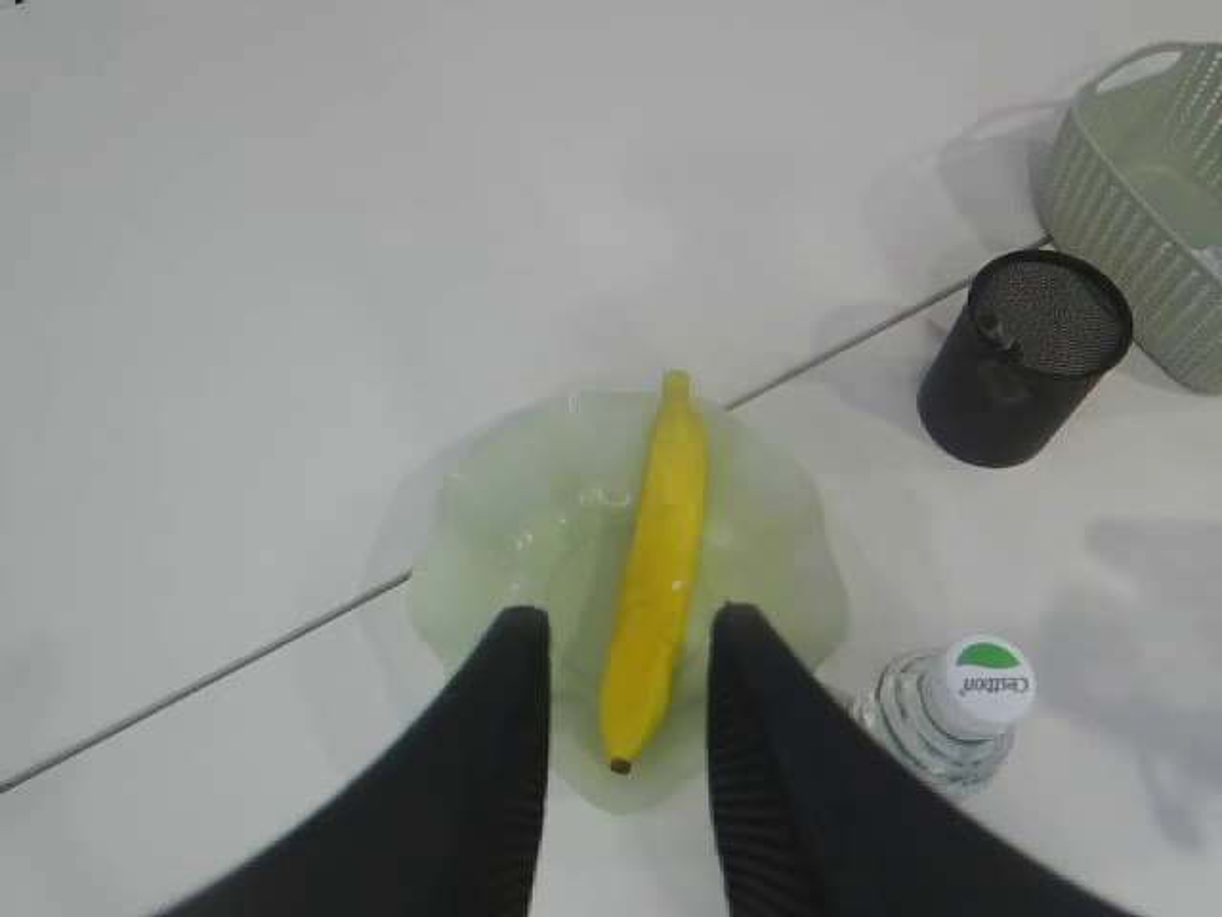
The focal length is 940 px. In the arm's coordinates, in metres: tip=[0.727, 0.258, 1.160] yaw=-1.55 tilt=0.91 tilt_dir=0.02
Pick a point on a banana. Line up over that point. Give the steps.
Banana: at (650, 566)
Going straight down, the gripper lands at: (624, 911)
Offset right in the picture ≈ 0.013 m
Offset up in the picture ≈ 0.158 m
Picture right, in the arm's axes = (cos(yaw), sin(yaw)) = (cos(-1.55), sin(-1.55)) = (0.021, -1.000)
Picture up, in the arm's axes = (-sin(yaw), cos(yaw)) = (1.000, 0.021)
Move = offset right × picture right + offset up × picture up = 0.013 × (0.021, -1.000) + 0.158 × (1.000, 0.021) = (0.158, -0.010) m
New position = tip + move = (0.727, 0.258) + (0.158, -0.010) = (0.885, 0.248) m
Distance to move = √(0.158² + (-0.010)²) = 0.158 m
Lined up already (within 0.02 m)? 0.158 ≥ 0.02, so no
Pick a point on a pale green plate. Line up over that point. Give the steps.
Pale green plate: at (764, 495)
Going straight down, the gripper lands at: (624, 911)
Offset right in the picture ≈ 0.077 m
Offset up in the picture ≈ 0.198 m
Picture right, in the arm's axes = (cos(yaw), sin(yaw)) = (cos(-1.55), sin(-1.55)) = (0.021, -1.000)
Picture up, in the arm's axes = (-sin(yaw), cos(yaw)) = (1.000, 0.021)
Move = offset right × picture right + offset up × picture up = 0.077 × (0.021, -1.000) + 0.198 × (1.000, 0.021) = (0.200, -0.073) m
New position = tip + move = (0.727, 0.258) + (0.200, -0.073) = (0.927, 0.185) m
Distance to move = √(0.200² + (-0.073)²) = 0.213 m
Lined up already (within 0.02 m)? 0.213 ≥ 0.02, so no
